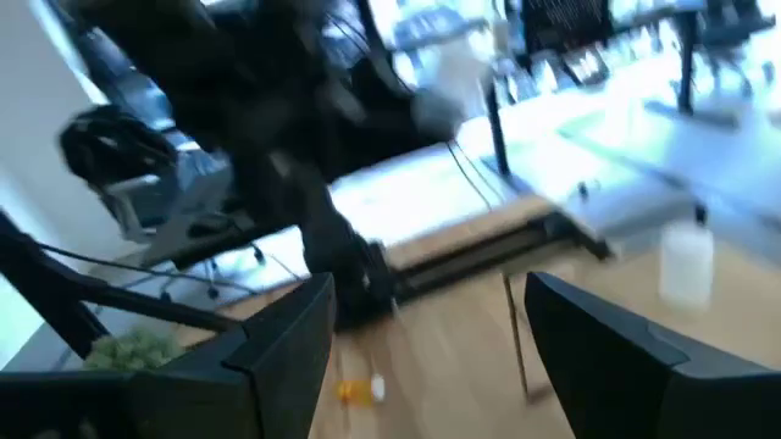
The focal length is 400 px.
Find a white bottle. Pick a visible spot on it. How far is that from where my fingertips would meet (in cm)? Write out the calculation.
Where the fingertips would meet: pixel (437, 286), depth ≈ 10.9 cm
White bottle: pixel (687, 237), depth ≈ 29.6 cm
Ahead = object depth - fingertip depth = 29.6 - 10.9 = 18.7 cm
Right of the fingertips ≈ 20.7 cm
Down from the fingertips ≈ -0.5 cm
Distance = √(ahead² + right² + down²) = √(18.7² + 20.7² + (-0.5)²) = 27.9 cm
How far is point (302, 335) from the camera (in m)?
0.08
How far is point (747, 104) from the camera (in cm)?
261.2
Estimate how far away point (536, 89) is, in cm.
365.2
